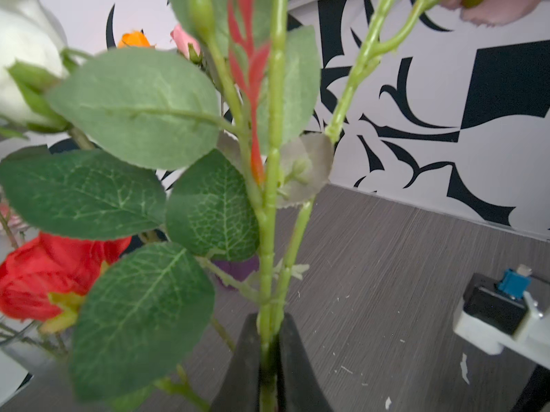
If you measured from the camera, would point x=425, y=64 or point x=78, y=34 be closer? point x=78, y=34
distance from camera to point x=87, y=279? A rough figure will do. approximately 0.14 m
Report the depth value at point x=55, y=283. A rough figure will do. approximately 0.13 m
